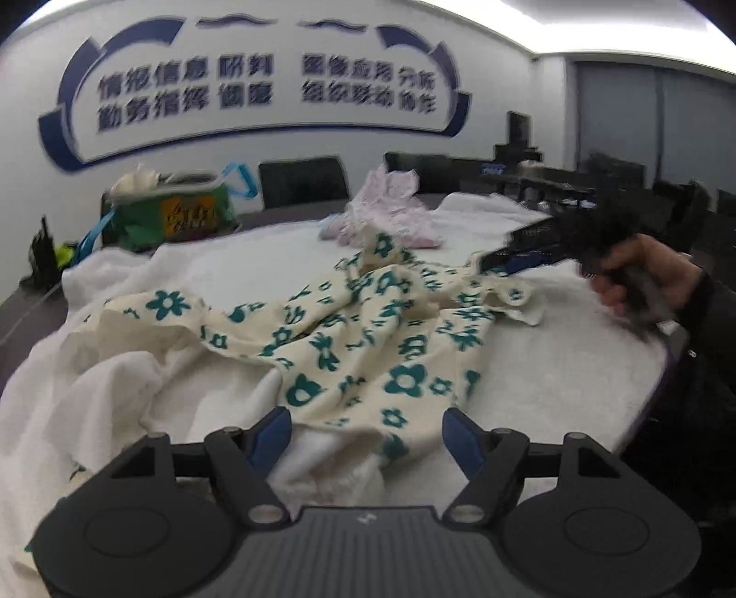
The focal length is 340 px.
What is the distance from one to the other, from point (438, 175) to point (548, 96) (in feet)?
10.250

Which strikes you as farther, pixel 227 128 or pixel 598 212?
pixel 227 128

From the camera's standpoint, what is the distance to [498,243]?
1.937 feet

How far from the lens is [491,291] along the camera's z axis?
313 mm

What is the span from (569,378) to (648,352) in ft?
0.404

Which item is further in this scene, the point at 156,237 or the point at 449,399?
the point at 156,237

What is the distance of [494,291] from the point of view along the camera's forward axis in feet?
1.020

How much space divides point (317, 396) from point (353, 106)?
120.58 inches

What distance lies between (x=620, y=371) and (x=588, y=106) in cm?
481.4

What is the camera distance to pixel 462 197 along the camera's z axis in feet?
2.782

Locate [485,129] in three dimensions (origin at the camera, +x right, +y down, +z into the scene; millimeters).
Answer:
(1315, -2341, 3249)

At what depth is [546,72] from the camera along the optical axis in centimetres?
303.9

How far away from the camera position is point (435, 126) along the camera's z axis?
2.952 metres

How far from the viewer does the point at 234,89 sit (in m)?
1.973

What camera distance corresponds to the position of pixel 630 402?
202mm

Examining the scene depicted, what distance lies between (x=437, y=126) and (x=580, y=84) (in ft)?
7.800

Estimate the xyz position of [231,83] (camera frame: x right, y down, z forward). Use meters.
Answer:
(-1.053, -1.919, 1.933)

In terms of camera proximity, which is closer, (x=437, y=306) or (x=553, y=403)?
(x=553, y=403)

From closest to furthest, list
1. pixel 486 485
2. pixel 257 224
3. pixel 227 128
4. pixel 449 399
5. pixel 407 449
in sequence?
1. pixel 486 485
2. pixel 407 449
3. pixel 449 399
4. pixel 257 224
5. pixel 227 128

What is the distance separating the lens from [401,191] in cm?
64.1

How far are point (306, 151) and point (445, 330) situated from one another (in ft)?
8.994

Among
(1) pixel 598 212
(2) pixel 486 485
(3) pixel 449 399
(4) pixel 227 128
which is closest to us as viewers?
(2) pixel 486 485

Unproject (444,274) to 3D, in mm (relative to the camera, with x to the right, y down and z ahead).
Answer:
(83, -67, 372)
